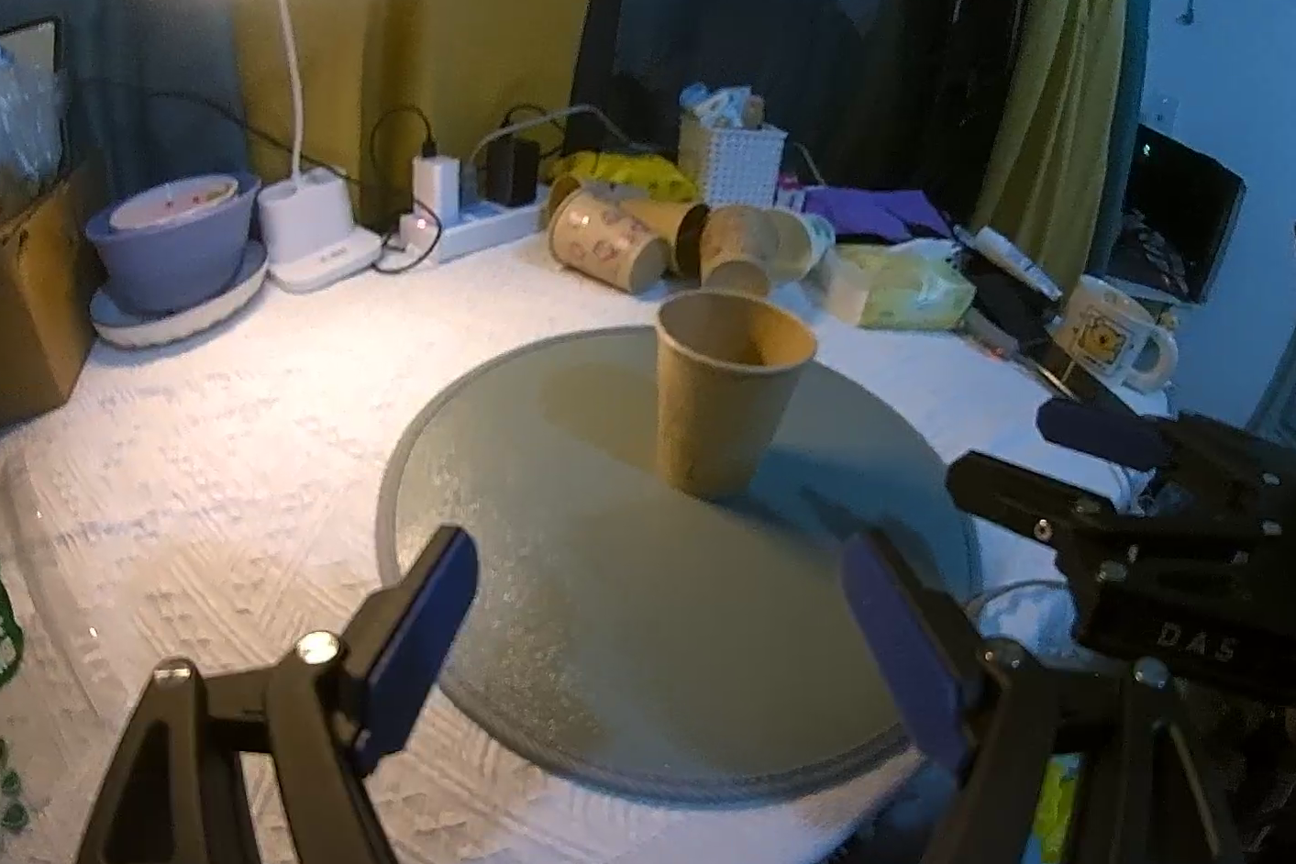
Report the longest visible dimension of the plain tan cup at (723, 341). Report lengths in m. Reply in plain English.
In real life, the plain tan cup at (723, 341) is about 0.101 meters long.

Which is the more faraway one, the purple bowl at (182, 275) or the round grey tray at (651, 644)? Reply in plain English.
Of the purple bowl at (182, 275) and the round grey tray at (651, 644), the more distant from the viewpoint is the purple bowl.

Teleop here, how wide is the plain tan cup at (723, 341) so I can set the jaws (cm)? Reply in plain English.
The plain tan cup at (723, 341) is approximately 6.2 centimeters in width.

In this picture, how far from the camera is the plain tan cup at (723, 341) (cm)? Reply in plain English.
The plain tan cup at (723, 341) appears at a camera distance of 28.5 centimeters.

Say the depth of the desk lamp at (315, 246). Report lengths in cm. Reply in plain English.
The z-distance from the camera to the desk lamp at (315, 246) is 42.4 centimeters.

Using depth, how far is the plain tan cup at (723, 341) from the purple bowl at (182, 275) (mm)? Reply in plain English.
The straight-line distance between the plain tan cup at (723, 341) and the purple bowl at (182, 275) is 392 millimeters.

